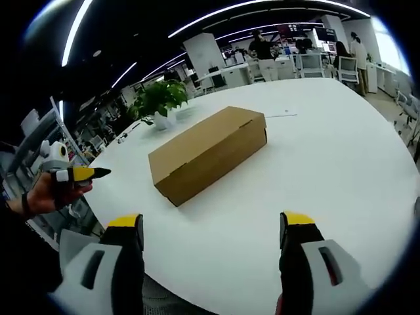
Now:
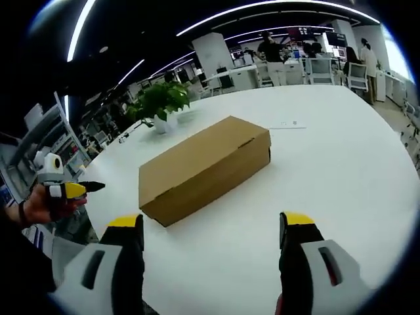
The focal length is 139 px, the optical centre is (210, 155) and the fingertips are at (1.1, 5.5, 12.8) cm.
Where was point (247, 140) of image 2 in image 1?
[246, 122]
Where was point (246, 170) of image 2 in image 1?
[245, 150]
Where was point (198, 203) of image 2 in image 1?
[204, 182]
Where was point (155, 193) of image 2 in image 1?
[169, 171]
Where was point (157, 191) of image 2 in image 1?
[170, 169]
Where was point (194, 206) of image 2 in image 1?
[201, 185]
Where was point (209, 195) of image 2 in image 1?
[214, 174]
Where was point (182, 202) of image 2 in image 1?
[192, 179]
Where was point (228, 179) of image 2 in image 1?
[230, 157]
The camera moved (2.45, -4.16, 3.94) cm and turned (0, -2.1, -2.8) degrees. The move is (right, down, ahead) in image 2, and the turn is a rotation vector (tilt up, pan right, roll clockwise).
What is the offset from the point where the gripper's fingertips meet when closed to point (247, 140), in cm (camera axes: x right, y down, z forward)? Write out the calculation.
Same point in image 1: (246, 122)
Lens distortion: too large to triangulate
Estimated depth ≈ 25.9 cm
Right of the camera = (x − centre x) × depth ÷ focal length = (247 − 210) × 25.9 ÷ 139 = 6.9 cm
Down from the camera = (y − centre y) × depth ÷ focal length = (140 − 155) × 25.9 ÷ 139 = -2.8 cm
Offset = (right, down, depth) − fingertips = (6.9, -2.8, 25.9) − (1.1, 5.5, 12.8) = (5.8, -8.3, 13.1) cm
Between the fingers? no
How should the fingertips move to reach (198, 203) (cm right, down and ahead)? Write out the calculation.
Same point in image 1: (204, 182)
Lens distortion: too large to triangulate
Estimated depth ≈ 27.2 cm
Right of the camera ≈ -2.5 cm
Down from the camera ≈ 9.8 cm
Offset = (right, down, depth) − fingertips = (-2.5, 9.8, 27.2) − (1.1, 5.5, 12.8) = (-3.6, 4.3, 14.4) cm
Between the fingers? no
